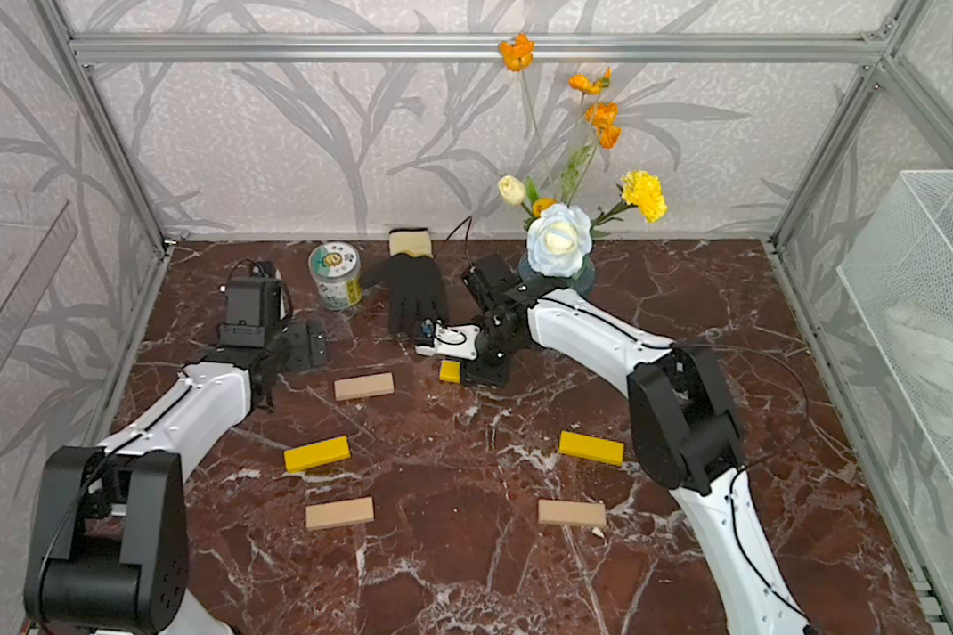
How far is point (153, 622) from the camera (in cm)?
45.4
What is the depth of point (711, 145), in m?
1.128
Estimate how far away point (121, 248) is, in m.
1.155
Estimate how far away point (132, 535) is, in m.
0.459
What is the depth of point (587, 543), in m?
0.878
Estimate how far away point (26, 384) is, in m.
0.903
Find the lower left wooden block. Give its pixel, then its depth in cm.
(354, 510), 89.2 cm
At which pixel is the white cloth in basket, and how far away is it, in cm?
(939, 360), 77.4 cm
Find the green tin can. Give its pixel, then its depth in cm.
(335, 266), 108.5 cm
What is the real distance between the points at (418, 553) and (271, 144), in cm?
69.6
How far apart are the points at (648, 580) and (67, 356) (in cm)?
89.6
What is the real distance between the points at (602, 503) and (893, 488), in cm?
45.1
